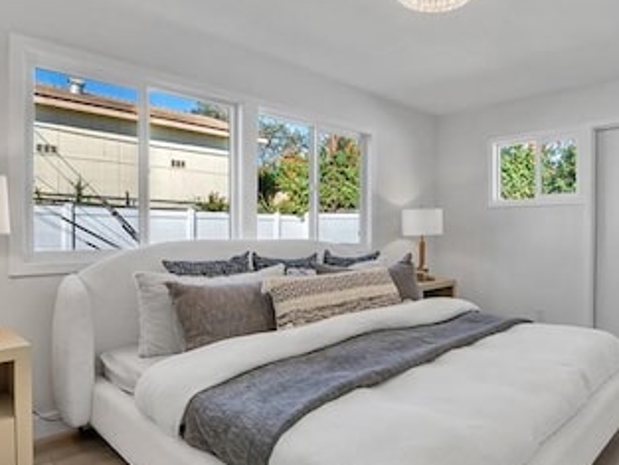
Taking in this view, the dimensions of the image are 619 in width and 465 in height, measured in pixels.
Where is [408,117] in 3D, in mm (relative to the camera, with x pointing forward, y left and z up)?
(4543, -1028, 1141)

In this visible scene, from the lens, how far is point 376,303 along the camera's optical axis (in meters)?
2.69

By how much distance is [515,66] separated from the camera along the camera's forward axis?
3.29 metres

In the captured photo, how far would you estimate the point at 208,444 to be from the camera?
162 cm

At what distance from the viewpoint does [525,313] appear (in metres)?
4.04

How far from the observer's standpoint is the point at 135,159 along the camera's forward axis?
3.06m

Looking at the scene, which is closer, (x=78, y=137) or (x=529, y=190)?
(x=78, y=137)

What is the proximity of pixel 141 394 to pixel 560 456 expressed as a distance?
5.25 ft

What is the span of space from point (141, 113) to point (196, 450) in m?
2.08

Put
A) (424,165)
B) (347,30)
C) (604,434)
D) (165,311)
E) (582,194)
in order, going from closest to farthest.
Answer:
(604,434), (165,311), (347,30), (582,194), (424,165)

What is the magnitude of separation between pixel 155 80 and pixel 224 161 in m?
0.63

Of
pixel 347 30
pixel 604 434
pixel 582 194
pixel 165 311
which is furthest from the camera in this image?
pixel 582 194

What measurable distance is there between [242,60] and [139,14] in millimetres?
670

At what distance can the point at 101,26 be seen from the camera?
2895mm

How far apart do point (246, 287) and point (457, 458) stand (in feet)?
5.07

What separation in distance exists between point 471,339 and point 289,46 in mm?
2272

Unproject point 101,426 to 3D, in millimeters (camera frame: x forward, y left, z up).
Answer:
(2404, 910, -898)

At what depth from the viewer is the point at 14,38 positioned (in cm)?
266

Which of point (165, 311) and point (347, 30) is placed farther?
point (347, 30)

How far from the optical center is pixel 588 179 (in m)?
3.56

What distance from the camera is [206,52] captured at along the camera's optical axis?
3246 mm

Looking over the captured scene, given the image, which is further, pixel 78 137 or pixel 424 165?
pixel 424 165

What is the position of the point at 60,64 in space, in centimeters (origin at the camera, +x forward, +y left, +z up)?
(282, 126, 89)
